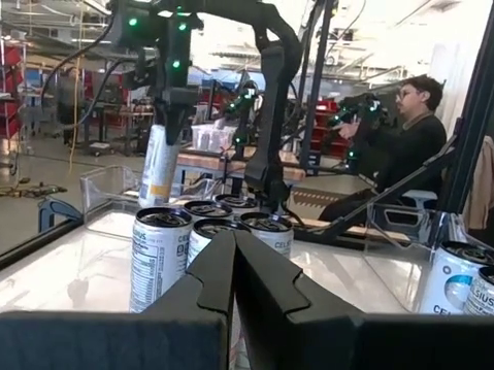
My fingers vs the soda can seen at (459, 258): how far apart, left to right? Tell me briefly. About 0.221 m to the right, I think.
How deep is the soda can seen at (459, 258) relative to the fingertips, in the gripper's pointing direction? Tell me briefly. 0.167 m from the fingertips.
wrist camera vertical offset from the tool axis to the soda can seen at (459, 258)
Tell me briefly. About 0.108 m down.
